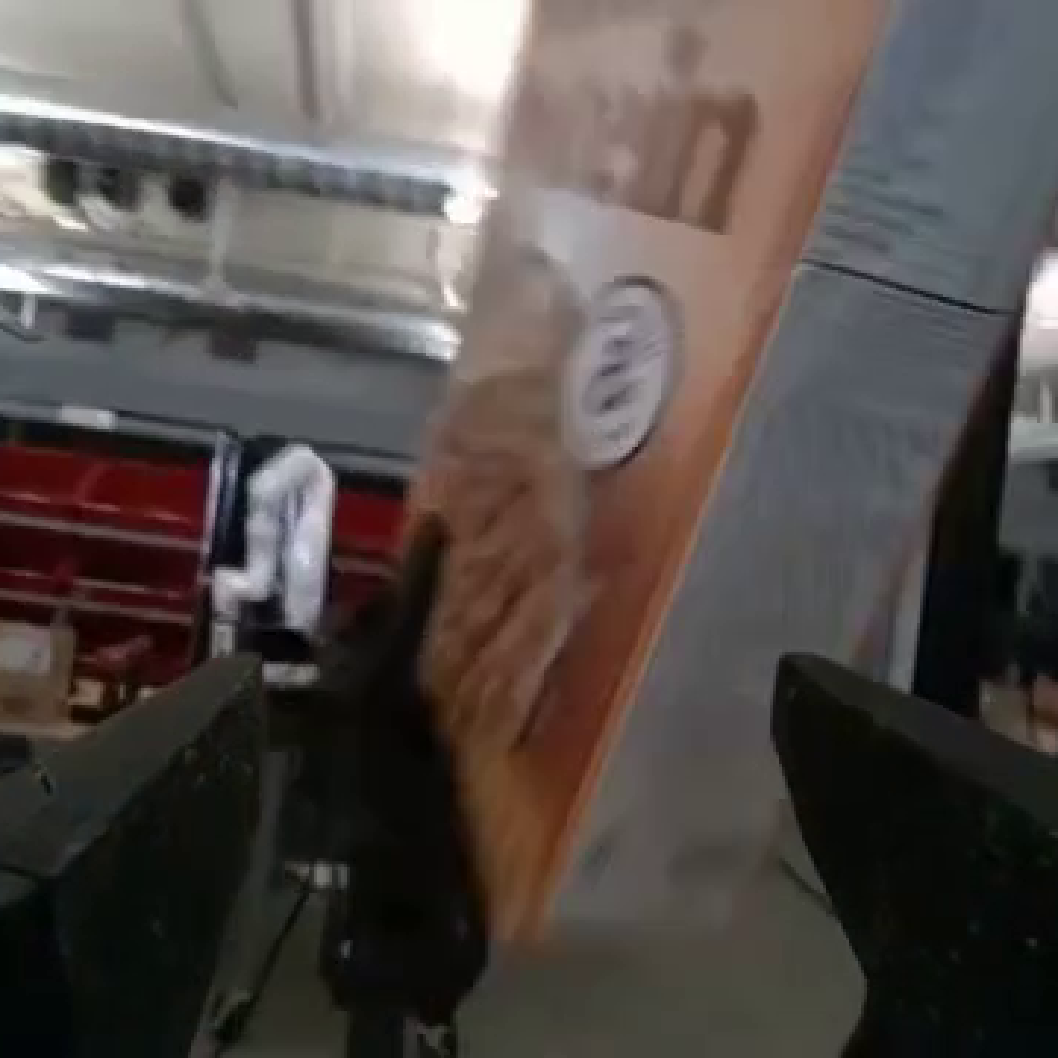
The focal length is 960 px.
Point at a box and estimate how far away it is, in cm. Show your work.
Position in the image: (1, 659)
Opposite edges: (0, 722), (6, 622)
Size in pixels = √((6 - 0)² + (722 - 622)²) = 100 px
Physical size ≈ 27.7 cm
Depth = focal length · physical size / size in pixels = 960 · 27.7 / 100 = 265.9 cm
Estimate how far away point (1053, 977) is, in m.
0.066
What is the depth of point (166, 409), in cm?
480.0
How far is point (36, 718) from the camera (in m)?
2.649
